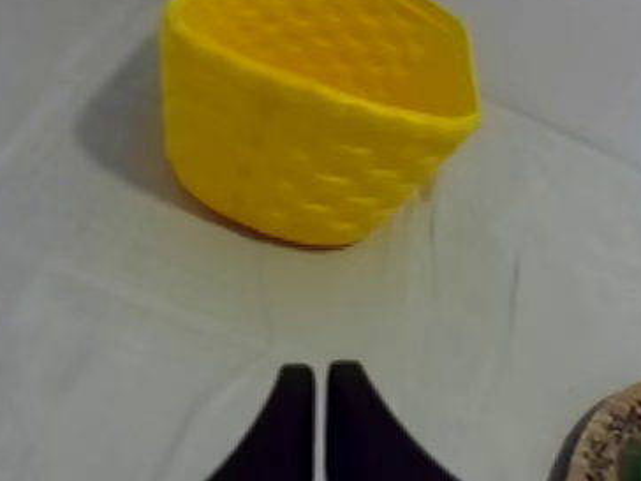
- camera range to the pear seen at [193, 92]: Not found
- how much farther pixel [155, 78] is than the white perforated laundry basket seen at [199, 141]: Not in the image
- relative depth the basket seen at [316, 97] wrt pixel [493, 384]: -0.056 m
